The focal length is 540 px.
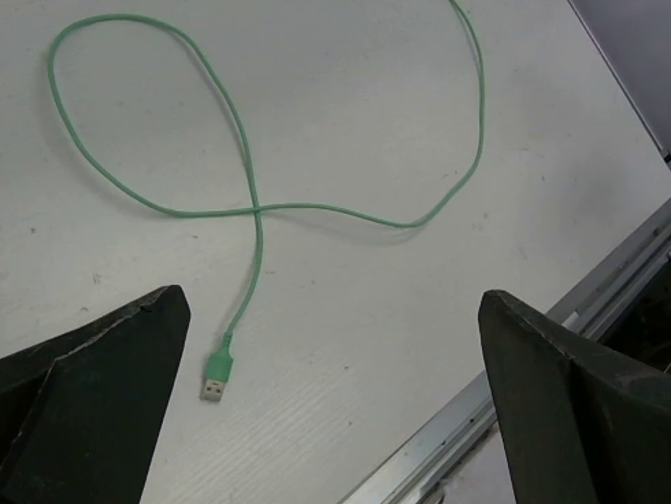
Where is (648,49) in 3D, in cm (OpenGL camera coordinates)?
(41.0, 26.4, -68.0)

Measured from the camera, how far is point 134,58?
376 mm

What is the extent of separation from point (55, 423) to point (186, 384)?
0.839 ft

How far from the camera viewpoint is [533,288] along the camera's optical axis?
49.3cm

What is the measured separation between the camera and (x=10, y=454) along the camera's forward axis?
7.7 centimetres

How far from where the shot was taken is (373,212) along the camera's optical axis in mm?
434

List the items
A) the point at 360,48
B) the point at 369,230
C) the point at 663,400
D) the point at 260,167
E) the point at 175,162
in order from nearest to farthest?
the point at 663,400
the point at 175,162
the point at 260,167
the point at 369,230
the point at 360,48

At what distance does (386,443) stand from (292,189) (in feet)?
0.645

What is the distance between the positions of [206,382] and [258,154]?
168 millimetres

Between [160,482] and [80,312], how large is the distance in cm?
10.9

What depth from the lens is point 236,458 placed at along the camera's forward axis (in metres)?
0.335

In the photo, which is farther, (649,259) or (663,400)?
(649,259)

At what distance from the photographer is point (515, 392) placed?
0.115 meters

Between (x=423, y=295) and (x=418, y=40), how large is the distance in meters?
0.254

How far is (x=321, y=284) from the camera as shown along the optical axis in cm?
39.5

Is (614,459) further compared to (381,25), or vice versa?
(381,25)

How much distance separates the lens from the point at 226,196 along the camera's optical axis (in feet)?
1.246

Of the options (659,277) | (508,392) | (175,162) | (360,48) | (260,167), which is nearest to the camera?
(508,392)

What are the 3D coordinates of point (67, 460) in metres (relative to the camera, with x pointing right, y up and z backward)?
(-0.045, -0.035, -0.091)

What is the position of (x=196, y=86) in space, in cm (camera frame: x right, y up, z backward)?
(-10.1, 12.1, -39.2)

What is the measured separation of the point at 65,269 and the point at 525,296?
37.3cm

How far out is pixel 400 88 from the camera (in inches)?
19.14
